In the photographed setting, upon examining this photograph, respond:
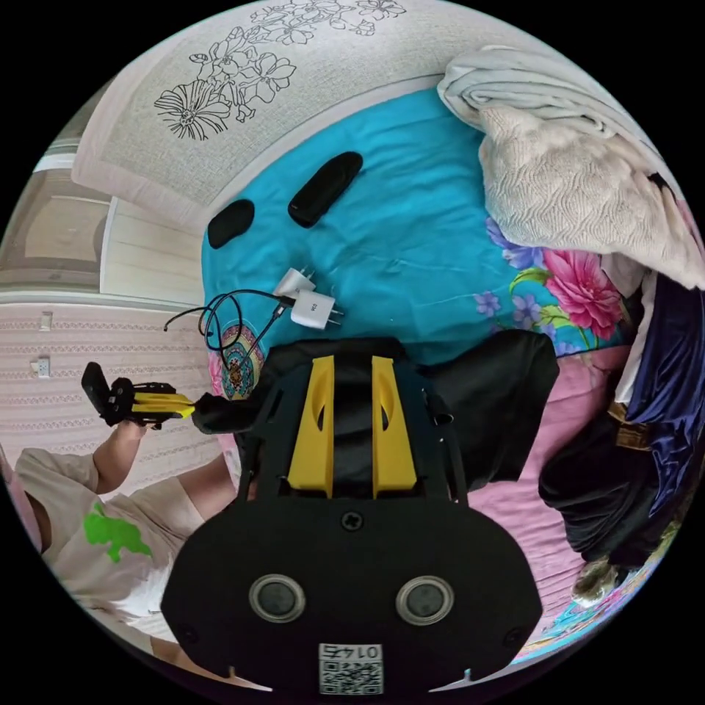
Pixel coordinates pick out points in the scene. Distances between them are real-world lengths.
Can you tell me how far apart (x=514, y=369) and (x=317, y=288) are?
32.0cm

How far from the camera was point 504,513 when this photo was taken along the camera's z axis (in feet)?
0.67

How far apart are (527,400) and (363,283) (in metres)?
0.28

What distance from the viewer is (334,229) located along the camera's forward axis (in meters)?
0.32

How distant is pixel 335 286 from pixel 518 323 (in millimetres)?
274

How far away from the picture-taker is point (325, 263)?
0.33 metres

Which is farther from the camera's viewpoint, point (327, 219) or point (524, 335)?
point (327, 219)

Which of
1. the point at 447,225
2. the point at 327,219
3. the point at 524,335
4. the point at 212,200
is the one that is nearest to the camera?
the point at 524,335

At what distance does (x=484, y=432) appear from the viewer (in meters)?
0.22

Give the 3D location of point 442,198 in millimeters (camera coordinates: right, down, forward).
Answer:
(131, -240, 232)

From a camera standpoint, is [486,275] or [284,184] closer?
[486,275]

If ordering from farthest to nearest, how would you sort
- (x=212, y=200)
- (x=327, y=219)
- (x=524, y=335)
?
1. (x=212, y=200)
2. (x=327, y=219)
3. (x=524, y=335)

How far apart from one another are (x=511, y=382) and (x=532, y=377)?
0.03m

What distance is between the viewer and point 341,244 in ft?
1.03

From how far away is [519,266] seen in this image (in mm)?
200

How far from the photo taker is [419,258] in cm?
25.7

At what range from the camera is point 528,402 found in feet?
0.65

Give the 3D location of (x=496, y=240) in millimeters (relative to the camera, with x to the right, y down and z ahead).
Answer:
(190, -162, 209)

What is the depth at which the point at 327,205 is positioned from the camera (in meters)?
0.31

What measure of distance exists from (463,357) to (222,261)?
596 mm

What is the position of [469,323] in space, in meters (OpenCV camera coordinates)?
(0.145, -0.048, 0.233)

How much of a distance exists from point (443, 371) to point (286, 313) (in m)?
0.28

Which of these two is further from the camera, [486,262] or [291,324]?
[291,324]
